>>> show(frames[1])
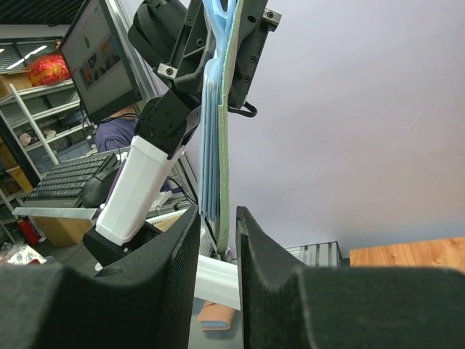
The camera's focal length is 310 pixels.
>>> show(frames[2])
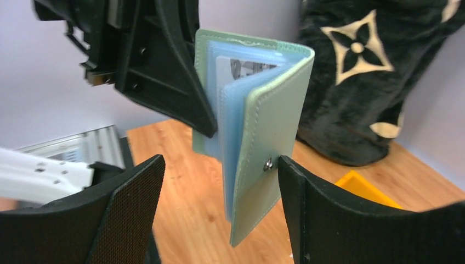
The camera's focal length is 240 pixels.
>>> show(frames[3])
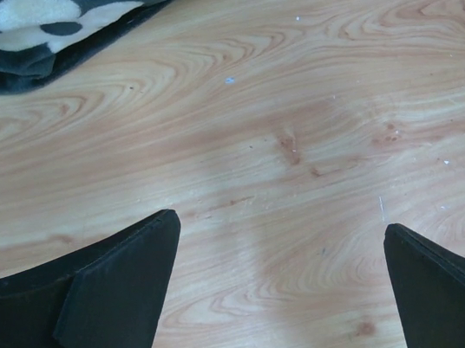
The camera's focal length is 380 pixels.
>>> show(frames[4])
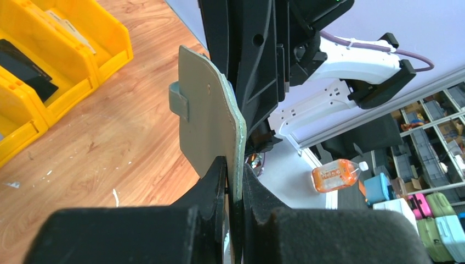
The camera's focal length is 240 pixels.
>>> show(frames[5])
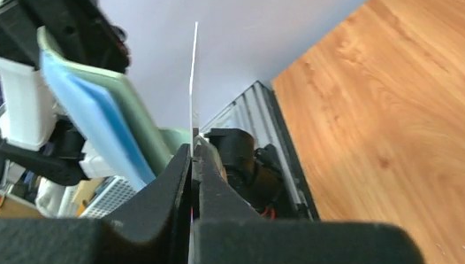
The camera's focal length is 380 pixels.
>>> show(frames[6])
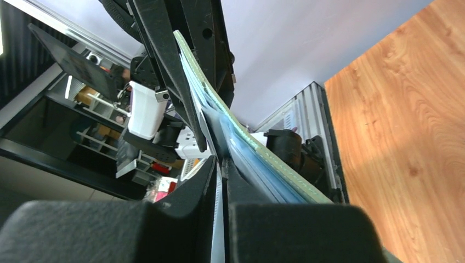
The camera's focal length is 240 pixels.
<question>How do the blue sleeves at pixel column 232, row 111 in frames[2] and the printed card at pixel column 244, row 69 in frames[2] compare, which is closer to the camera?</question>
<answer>the blue sleeves</answer>
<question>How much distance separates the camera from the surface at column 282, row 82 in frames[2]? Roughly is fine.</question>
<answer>116mm</answer>
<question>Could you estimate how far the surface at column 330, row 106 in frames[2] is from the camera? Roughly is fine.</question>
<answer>526mm</answer>
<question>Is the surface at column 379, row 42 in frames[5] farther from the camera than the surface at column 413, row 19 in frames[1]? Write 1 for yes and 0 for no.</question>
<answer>1</answer>
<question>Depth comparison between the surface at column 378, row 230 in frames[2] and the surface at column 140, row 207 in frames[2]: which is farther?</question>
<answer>the surface at column 140, row 207 in frames[2]</answer>
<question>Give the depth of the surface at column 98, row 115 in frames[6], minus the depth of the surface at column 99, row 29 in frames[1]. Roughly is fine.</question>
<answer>3601mm</answer>
